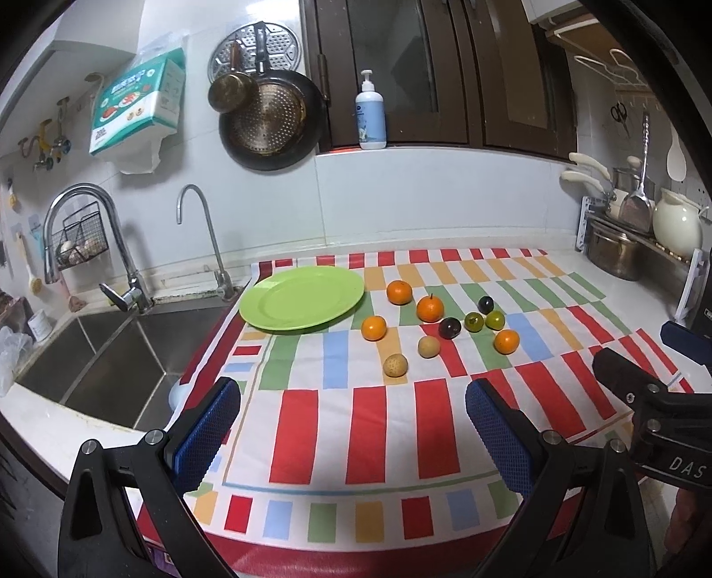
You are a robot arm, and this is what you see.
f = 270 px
(1) How far off is the spot at <260, 433> from the spot at <204, 219>, in centimeters?
Solution: Around 52.5cm.
(2) nearer the camera? the spot at <351, 333> or the spot at <303, 149>
Solution: The spot at <351, 333> is in front.
(3) What's the camera depth reading for the spot at <193, 109>, in centimeters?
Solution: Roughly 42.0cm from the viewpoint.
